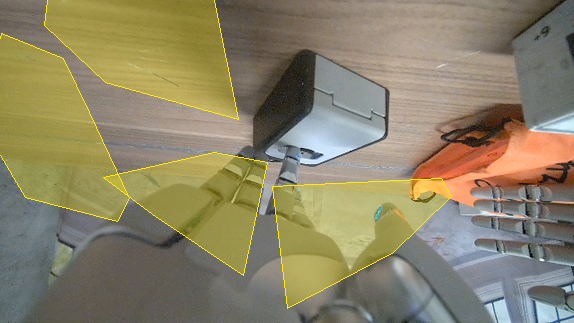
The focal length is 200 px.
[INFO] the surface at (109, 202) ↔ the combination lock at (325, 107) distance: 735 mm.
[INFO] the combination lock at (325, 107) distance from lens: 121 mm.
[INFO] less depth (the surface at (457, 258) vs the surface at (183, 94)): The surface at (183, 94).
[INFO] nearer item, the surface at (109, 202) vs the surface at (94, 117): The surface at (94, 117).
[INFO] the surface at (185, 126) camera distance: 271 mm.
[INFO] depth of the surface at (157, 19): 125 mm.
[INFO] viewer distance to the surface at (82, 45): 148 mm.
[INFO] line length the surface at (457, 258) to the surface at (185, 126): 858 mm.
